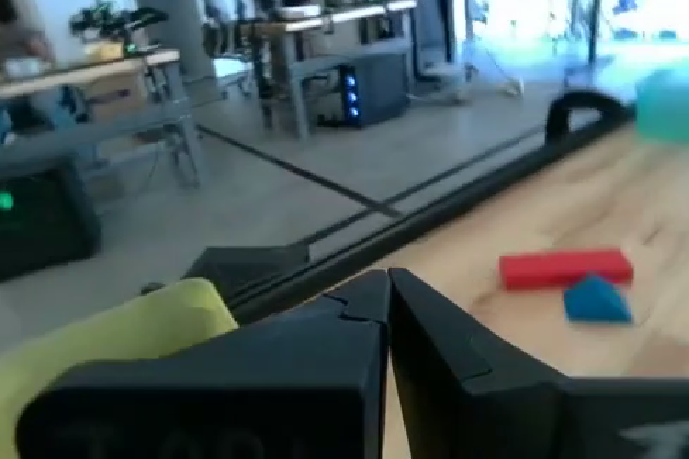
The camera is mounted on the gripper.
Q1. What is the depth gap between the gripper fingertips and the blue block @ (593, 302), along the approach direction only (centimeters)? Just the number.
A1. 17.3

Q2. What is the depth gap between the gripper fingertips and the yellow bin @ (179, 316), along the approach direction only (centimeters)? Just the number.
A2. 15.8

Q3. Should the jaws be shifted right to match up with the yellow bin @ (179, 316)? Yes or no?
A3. No.

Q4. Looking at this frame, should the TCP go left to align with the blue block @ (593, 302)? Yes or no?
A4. No.

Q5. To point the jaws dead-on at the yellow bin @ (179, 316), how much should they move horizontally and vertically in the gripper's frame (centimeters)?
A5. left by 11.7, down by 11.0

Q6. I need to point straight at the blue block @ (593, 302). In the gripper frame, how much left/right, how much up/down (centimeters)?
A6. right by 16.0, down by 10.8

